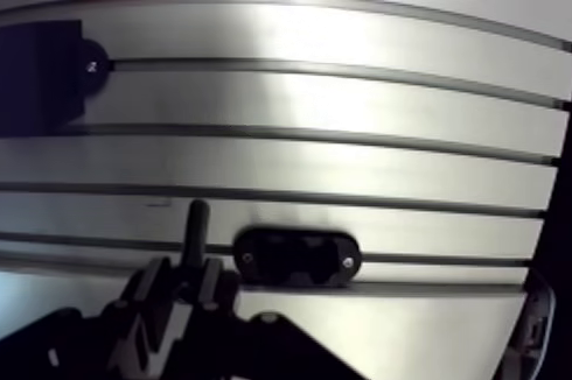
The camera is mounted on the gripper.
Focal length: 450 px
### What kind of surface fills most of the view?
A silvery slotted panel

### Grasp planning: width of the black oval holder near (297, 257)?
approx. 1.9 inches

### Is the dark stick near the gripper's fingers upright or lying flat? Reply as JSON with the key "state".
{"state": "upright"}

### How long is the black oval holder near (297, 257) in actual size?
approx. 4.1 inches

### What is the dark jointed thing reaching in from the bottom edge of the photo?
A robot gripper

